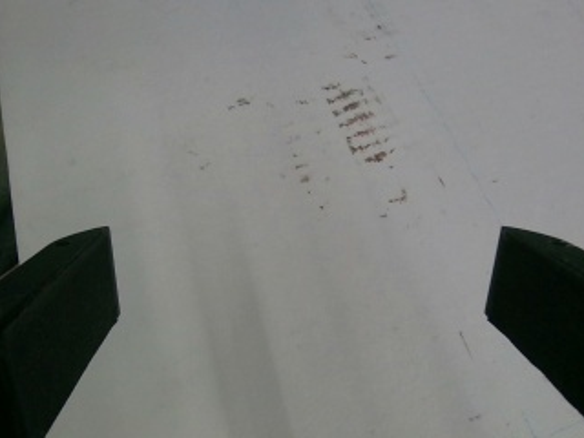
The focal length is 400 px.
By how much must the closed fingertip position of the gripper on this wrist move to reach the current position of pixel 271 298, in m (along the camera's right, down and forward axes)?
(-0.014, 0.041, 0.124)

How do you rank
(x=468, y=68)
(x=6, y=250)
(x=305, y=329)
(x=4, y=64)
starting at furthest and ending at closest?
(x=6, y=250) > (x=468, y=68) > (x=4, y=64) > (x=305, y=329)

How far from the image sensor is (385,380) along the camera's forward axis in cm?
22.8

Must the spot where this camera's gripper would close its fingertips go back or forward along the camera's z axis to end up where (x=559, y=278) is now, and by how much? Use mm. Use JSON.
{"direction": "back", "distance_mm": 33}

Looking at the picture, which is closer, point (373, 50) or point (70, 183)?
point (70, 183)

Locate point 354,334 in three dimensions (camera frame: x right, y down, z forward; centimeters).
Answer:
(3.6, 6.8, 23.5)

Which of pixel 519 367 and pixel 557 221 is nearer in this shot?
pixel 519 367

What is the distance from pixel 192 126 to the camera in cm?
27.3

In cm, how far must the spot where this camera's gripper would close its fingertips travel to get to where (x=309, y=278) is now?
13.5

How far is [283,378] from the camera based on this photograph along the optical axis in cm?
22.1

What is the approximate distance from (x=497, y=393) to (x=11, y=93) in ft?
1.201

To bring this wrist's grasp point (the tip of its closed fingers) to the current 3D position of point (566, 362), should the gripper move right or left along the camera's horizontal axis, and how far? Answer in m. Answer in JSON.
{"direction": "right", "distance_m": 0.051}

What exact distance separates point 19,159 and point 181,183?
0.108m

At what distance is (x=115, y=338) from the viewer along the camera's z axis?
0.710ft

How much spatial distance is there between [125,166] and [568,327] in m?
0.246

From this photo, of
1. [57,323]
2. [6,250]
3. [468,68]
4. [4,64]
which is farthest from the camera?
[6,250]

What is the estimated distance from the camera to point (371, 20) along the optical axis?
0.331 metres

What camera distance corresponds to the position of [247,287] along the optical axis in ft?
0.779

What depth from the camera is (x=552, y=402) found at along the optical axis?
0.773ft

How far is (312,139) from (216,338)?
0.148 m

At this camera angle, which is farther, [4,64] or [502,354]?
[4,64]

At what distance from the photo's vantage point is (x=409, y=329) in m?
0.241

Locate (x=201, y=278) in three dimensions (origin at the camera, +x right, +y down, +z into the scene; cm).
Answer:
(-5.5, 3.6, 23.6)

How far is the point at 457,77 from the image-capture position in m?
0.319

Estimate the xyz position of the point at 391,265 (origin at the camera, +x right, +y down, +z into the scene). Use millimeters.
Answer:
(62, 29, 254)

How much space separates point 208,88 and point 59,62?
111 millimetres

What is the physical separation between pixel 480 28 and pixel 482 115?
91mm
